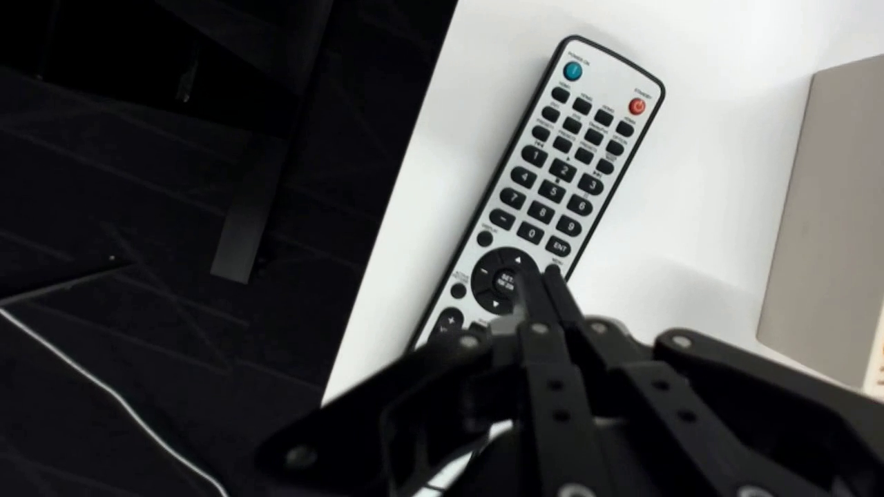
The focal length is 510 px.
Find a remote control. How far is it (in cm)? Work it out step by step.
Pixel: (597, 101)
Endpoints: (484, 324), (619, 55)
Span in the image = sqrt((619 - 484)^2 + (324 - 55)^2) = 301 px
Actual span: about 13.0 cm
Depth = focal length * actual span / span in the image = 510 * 13.0 / 301 = 22.0 cm
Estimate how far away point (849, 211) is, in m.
0.21
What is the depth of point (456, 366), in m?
0.11
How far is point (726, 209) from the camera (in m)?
0.25
